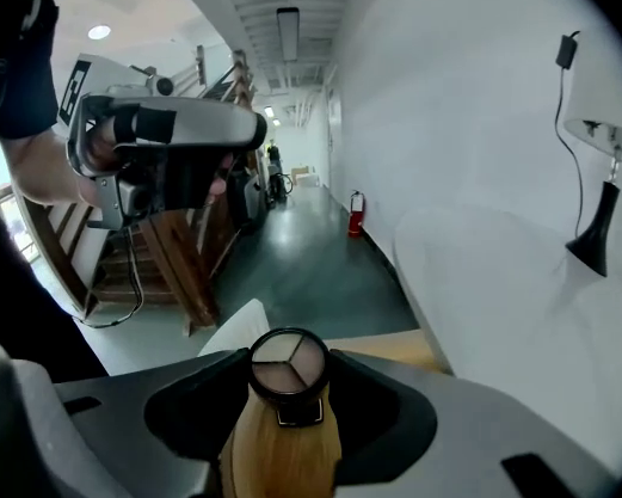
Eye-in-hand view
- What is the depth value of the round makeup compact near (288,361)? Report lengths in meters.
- The depth is 0.083 meters.
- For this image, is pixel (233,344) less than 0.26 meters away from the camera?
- Yes
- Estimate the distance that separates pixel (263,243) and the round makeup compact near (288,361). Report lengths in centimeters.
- It's about 185.4 centimeters.
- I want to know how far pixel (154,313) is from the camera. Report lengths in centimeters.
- 94.5 centimeters.
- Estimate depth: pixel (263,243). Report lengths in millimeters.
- Roughly 1865 millimeters from the viewpoint.
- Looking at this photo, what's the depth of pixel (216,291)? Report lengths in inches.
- Close to 47.0 inches.
